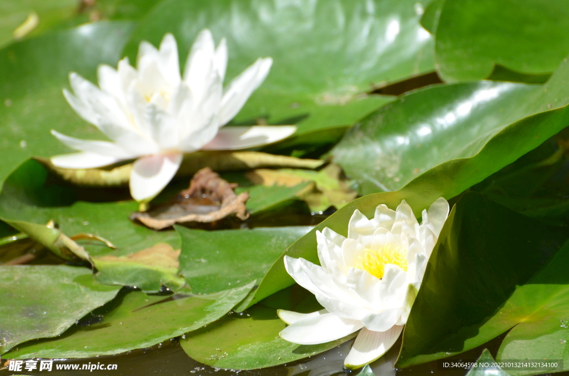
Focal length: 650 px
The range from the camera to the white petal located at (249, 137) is three hundred fifty-nine millimetres.
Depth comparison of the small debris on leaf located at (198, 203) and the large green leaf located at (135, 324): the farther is the small debris on leaf.
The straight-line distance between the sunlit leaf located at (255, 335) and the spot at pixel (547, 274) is one hundred seventeen millimetres.
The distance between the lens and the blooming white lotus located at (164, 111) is three hundred twenty-one millimetres.
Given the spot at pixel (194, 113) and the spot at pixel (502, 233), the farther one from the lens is the spot at pixel (194, 113).
